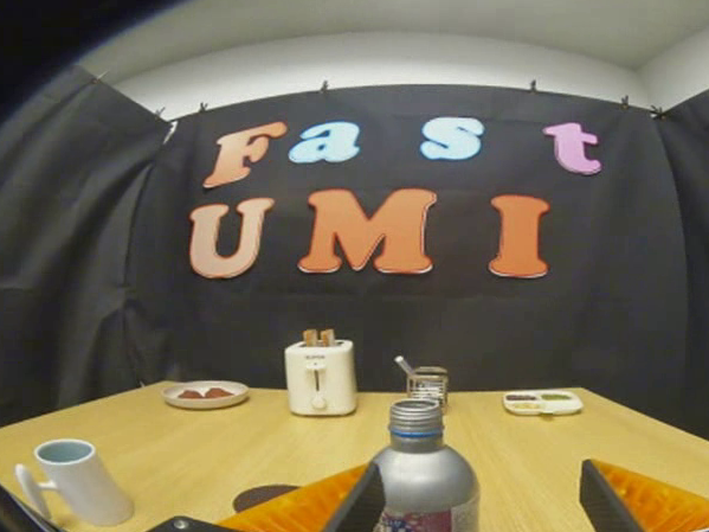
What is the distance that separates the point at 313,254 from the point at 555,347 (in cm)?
80.7

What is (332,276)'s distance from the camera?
3.761ft

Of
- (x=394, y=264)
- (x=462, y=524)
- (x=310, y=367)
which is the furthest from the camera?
(x=394, y=264)

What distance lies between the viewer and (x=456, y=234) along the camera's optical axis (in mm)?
1110

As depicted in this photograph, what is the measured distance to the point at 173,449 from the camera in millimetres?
507

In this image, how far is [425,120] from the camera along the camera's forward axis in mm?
1222

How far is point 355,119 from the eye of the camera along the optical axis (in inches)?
49.85

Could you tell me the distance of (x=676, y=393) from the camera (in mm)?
873

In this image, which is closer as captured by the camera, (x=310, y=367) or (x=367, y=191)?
(x=310, y=367)

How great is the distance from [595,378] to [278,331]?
3.297 ft

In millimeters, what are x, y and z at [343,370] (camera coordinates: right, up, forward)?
(-30, -261, 823)

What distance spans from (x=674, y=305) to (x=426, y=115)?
3.758 feet

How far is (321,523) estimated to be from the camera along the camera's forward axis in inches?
3.64

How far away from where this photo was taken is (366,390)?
3.445 feet

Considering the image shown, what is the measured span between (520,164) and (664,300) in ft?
2.382

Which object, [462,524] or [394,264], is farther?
[394,264]

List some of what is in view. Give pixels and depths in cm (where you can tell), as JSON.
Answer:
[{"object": "bottle", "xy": [425, 504], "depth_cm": 19.8}, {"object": "wooden table", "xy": [553, 452], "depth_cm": 53.2}, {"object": "dark coaster", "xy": [264, 495]}, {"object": "white cup", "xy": [79, 480]}]

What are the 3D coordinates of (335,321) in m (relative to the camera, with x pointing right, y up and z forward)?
(-0.058, -0.184, 1.115)
